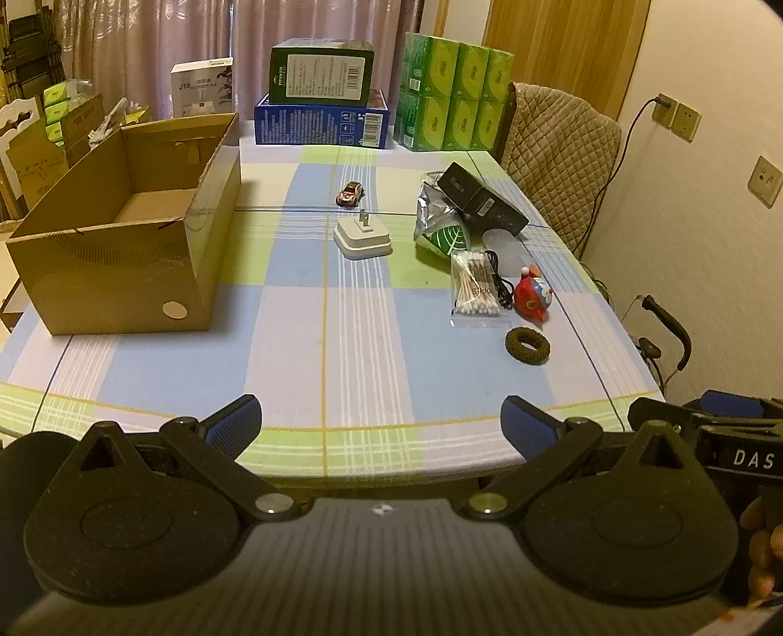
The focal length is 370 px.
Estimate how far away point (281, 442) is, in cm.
26.7
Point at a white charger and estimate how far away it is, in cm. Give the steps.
Position in the image: (362, 238)
Opposite edges: (333, 238), (390, 238)
Apparent span = 390 - 333 = 57 px
True span ~ 7.2 cm
Distance = focal length * true span / apparent span = 370 * 7.2 / 57 = 46.7 cm
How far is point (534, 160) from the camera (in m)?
0.885
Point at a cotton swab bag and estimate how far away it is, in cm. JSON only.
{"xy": [477, 289], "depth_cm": 39.7}
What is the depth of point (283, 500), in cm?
6.0
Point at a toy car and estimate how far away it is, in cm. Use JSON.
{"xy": [350, 194], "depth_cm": 53.9}
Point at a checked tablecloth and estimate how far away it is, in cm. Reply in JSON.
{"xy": [293, 343], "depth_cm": 34.3}
